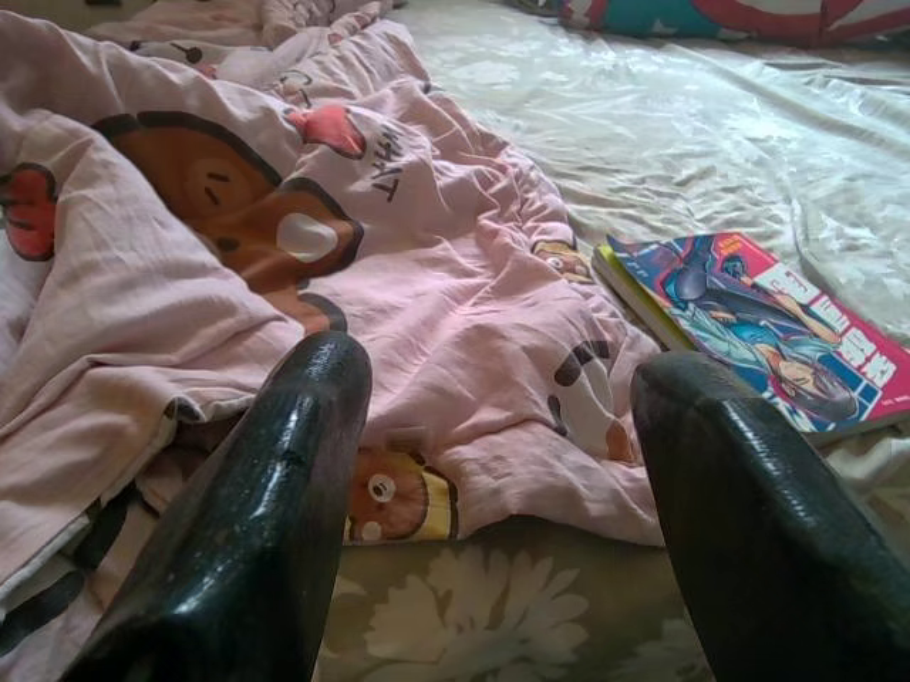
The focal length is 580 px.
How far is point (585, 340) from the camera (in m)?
0.310
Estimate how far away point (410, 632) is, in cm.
25.5
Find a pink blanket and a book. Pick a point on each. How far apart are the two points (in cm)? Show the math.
Pink blanket: pixel (201, 219), depth: about 38.0 cm
Book: pixel (713, 294), depth: about 41.2 cm
Difference across the image: about 35.6 cm
Depth difference = 41.2 - 38.0 = 3.2 cm
Distance = sqrt(difference across the image^2 + depth difference^2) = sqrt(35.6^2 + 3.2^2) = 35.7 cm
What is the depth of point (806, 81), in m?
0.900
